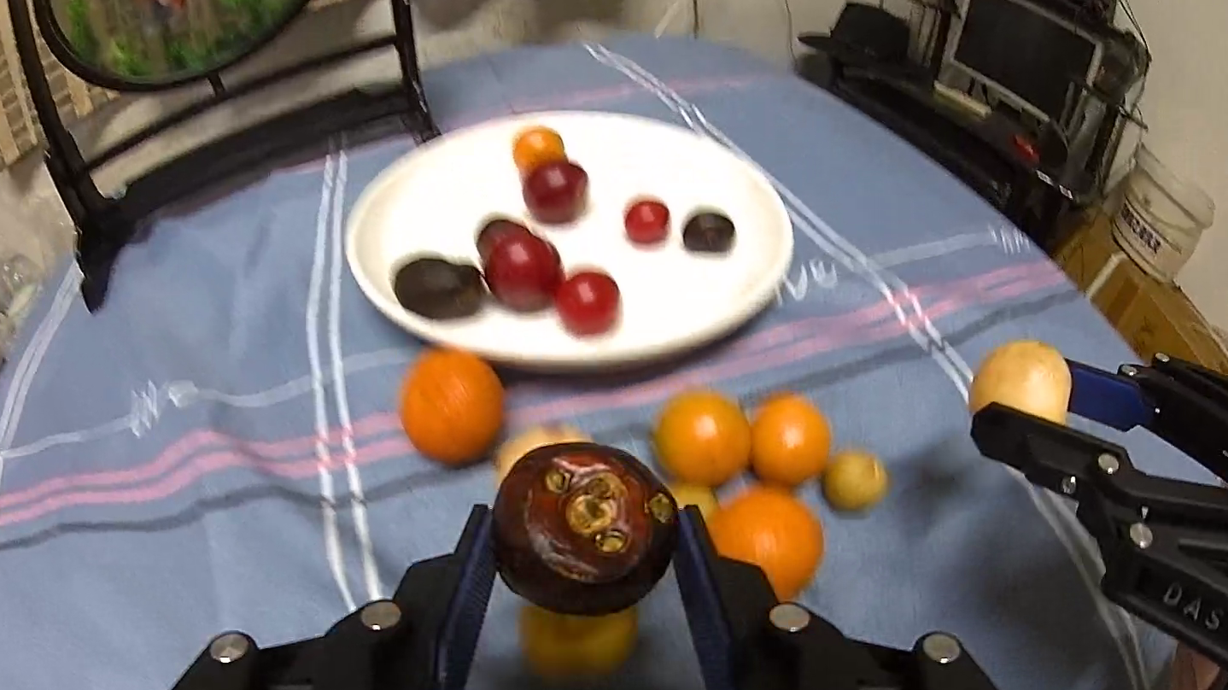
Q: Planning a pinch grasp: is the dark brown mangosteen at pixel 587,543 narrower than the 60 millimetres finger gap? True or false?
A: true
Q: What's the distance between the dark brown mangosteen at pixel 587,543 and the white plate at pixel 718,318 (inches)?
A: Close to 5.6 inches.
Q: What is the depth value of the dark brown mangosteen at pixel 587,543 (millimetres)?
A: I'd estimate 106 millimetres.
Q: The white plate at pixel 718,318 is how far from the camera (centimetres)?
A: It's roughly 22.1 centimetres from the lens.
